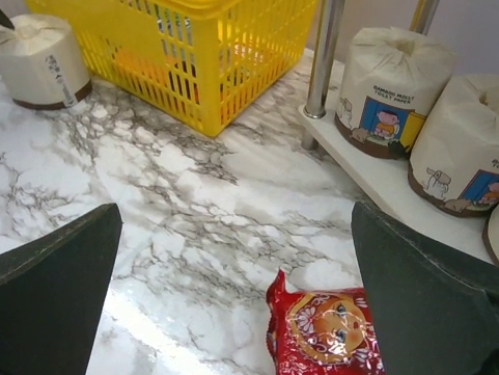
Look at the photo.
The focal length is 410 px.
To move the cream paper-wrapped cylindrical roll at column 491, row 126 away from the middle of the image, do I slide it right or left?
Right.
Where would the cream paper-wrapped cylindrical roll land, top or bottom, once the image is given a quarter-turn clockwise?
Bottom.
